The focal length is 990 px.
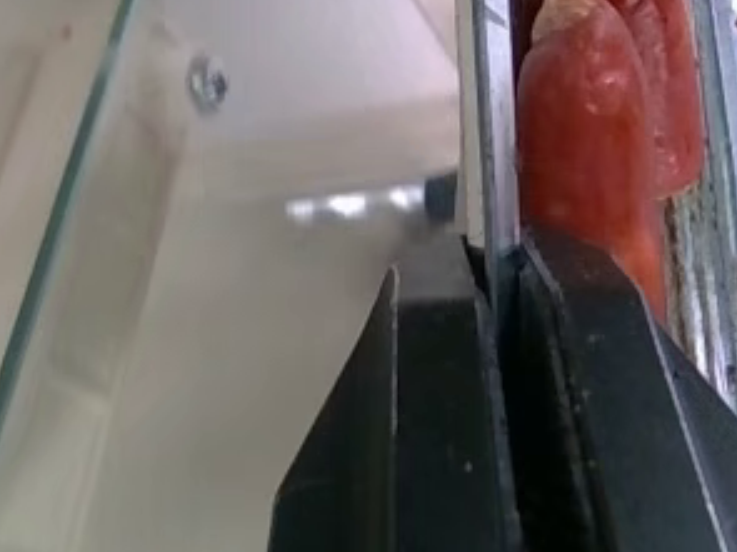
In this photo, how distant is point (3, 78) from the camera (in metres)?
0.209

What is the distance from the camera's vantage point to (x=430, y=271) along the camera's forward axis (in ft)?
0.281

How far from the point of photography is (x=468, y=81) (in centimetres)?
9.8

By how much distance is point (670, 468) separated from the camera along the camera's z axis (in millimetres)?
63

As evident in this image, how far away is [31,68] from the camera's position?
0.215m

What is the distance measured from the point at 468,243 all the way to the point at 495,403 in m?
0.028

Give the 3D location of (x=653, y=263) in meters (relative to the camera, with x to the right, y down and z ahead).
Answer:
(0.031, -0.001, 0.105)

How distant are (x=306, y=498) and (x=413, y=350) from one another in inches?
0.52

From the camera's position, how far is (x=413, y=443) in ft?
0.215

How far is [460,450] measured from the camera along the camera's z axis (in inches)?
2.56

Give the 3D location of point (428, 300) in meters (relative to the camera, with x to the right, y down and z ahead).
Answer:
(0.005, 0.002, 0.078)

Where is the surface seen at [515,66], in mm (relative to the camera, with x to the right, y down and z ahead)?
(16, -23, 106)

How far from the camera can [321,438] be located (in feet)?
0.227

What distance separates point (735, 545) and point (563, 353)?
0.057 ft

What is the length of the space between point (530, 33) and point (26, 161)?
135 millimetres

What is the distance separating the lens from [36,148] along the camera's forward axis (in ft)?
0.699
